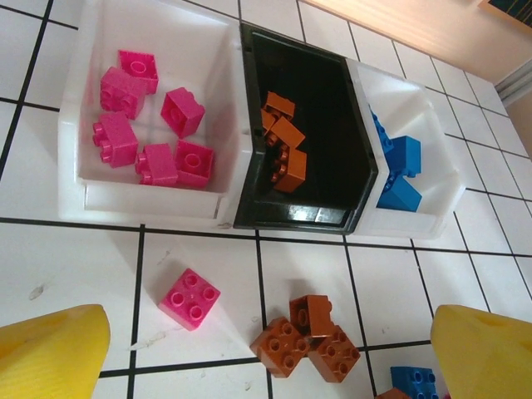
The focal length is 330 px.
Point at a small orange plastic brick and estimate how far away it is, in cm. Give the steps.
Pixel: (279, 347)
Opposite edges: (264, 364), (297, 331)
Size in pixels = sqrt((297 - 264)**2 + (364 - 331)**2) = 47 px
True size ~ 3.5 cm
Distance = focal length * true size / size in pixels = 330 * 3.5 / 47 = 24.6 cm
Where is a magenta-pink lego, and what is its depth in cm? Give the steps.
Pixel: (191, 298)
Opposite edges: (174, 320), (205, 280)
Size in pixels = sqrt((205 - 174)**2 + (320 - 280)**2) = 51 px
True size ~ 3.5 cm
Distance = focal length * true size / size in pixels = 330 * 3.5 / 51 = 22.6 cm
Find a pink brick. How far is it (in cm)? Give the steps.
Pixel: (181, 112)
Opposite edges: (166, 93), (197, 128)
Size in pixels = sqrt((197 - 166)**2 + (128 - 93)**2) = 47 px
True size ~ 3.9 cm
Distance = focal length * true size / size in pixels = 330 * 3.9 / 47 = 27.4 cm
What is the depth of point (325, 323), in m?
0.257
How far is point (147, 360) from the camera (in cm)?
22.2
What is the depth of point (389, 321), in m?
0.323
